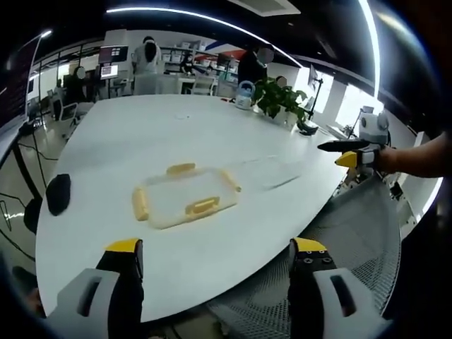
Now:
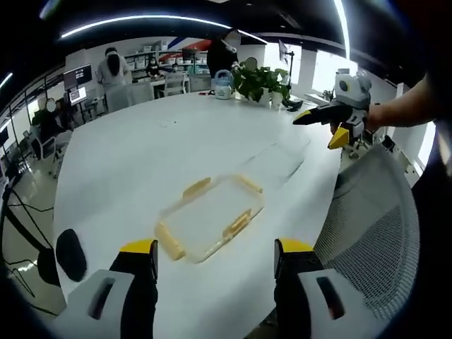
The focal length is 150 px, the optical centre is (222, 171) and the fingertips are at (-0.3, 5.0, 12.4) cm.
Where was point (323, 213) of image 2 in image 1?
[295, 229]
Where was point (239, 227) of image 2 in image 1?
[204, 211]
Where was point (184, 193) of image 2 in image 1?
[168, 171]
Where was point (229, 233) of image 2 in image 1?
[192, 212]
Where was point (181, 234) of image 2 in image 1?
[153, 203]
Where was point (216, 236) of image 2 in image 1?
[181, 213]
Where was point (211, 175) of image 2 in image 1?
[197, 163]
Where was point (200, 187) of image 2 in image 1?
[185, 170]
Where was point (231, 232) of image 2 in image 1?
[194, 212]
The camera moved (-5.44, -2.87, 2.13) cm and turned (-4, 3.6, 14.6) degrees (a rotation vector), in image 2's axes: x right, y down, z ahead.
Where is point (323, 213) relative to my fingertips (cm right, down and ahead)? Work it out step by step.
Match in image 1: (295, 229)
Lens distortion: too large to triangulate
Depth ≈ 24.4 cm
Right of the camera ≈ 20.3 cm
Down from the camera ≈ 8.5 cm
Offset = (right, down, depth) - fingertips = (20.3, 8.5, 24.4) - (-0.3, 5.0, 12.4) = (20.6, 3.5, 12.0) cm
Would the fingertips close on that exact spot? no
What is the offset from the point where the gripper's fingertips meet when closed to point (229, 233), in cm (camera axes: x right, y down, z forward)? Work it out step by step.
Match in image 1: (192, 212)
Lens distortion: small
With the camera's turn undone = (192, 212) rotated by (4, -3.6, -14.6) degrees = (193, 209)
Shift in x = 193 - 229 = -36 px
Pixels from centre = 193 - 222 = -29 px
Depth = (focal length × move right - pixels from centre × move ahead) / shift = (150 × (-5.44) - (-29) × 2.13) / (-36) = (-816 - (-61.77)) / (-36) = -754.23 / (-36) = 21.0 cm
Right of the camera ≈ 1.0 cm
Down from the camera ≈ 9.2 cm
Offset = (right, down, depth) - fingertips = (1.0, 9.2, 21.0) - (-0.3, 5.0, 12.4) = (1.3, 4.2, 8.6) cm
Would the fingertips close on that exact spot? no
